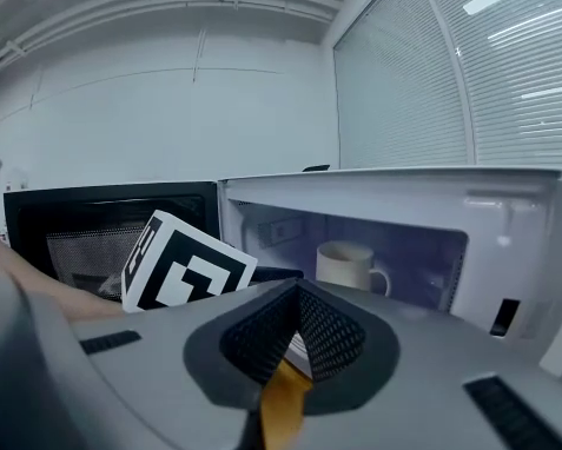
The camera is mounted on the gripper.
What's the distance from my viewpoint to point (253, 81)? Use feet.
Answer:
About 4.9 ft.
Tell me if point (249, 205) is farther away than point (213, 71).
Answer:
No.
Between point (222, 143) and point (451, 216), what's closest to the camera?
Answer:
Point (451, 216).
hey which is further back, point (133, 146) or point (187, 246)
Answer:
Point (133, 146).
